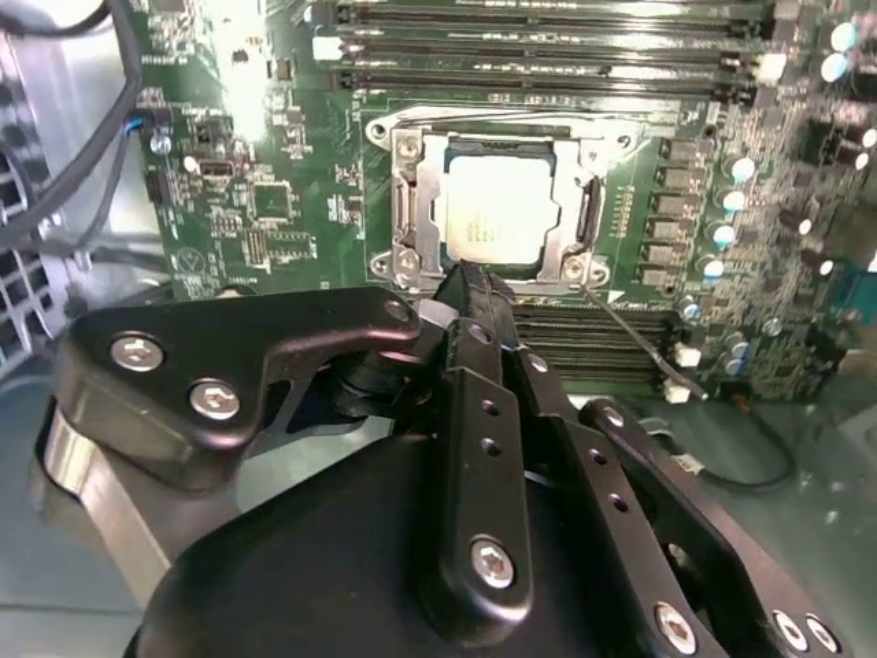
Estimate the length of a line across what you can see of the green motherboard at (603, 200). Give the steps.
Real span ≈ 28.4 cm
Edges: (152, 200), (861, 200)
Span in the image = 861 − 152 = 709 px
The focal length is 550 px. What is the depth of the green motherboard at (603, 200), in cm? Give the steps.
Depth = focal length × real span ÷ span in the image = 550 × 28.4 ÷ 709 = 22.0 cm
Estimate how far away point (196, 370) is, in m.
0.072
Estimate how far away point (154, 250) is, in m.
0.254
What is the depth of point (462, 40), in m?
0.191
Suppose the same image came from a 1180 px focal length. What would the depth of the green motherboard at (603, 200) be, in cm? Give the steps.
Depth = focal length × real span ÷ span in the image = 1180 × 28.4 ÷ 709 = 47.3 cm
